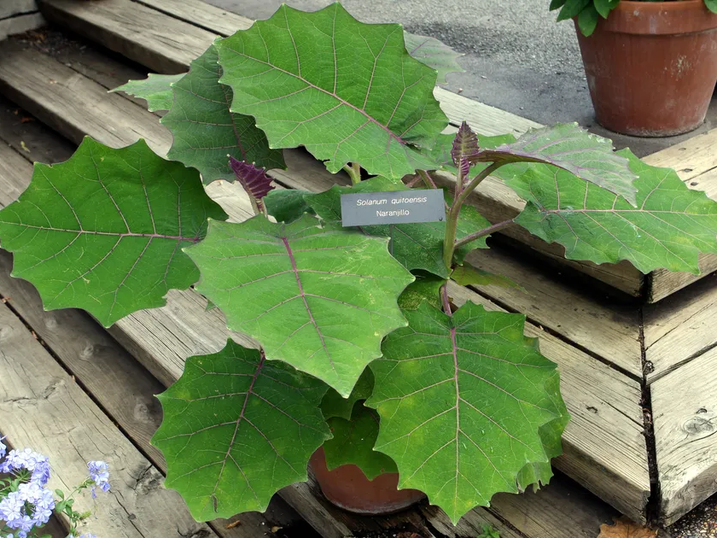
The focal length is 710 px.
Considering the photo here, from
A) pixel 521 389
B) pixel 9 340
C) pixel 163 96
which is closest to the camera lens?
pixel 521 389

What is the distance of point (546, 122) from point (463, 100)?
0.28 meters

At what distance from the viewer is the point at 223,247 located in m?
0.88

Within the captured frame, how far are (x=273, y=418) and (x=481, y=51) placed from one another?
6.75 feet

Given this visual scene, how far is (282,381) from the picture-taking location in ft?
3.35

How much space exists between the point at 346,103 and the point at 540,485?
808 mm

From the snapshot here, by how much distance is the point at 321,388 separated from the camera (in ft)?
3.27

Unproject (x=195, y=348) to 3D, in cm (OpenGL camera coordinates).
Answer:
(-38, -18, -165)

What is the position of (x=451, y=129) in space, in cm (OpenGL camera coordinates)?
(24, 36, -185)

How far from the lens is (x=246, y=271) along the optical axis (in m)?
0.85

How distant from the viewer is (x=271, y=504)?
150cm

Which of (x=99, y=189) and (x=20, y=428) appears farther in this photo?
(x=20, y=428)

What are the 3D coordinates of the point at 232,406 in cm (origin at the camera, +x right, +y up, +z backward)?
(-18, -19, -100)

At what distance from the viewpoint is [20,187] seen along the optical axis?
246 centimetres

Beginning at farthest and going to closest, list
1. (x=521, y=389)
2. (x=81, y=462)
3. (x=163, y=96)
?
(x=81, y=462)
(x=163, y=96)
(x=521, y=389)

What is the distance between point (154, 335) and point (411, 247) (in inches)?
34.6

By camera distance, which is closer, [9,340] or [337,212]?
[337,212]

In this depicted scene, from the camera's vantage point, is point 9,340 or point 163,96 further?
point 9,340

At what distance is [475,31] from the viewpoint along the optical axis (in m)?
2.87

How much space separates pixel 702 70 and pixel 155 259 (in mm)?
1523

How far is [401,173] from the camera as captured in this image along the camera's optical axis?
3.06ft

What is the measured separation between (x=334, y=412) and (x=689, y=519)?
72 centimetres

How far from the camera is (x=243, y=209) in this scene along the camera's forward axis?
1.99 metres
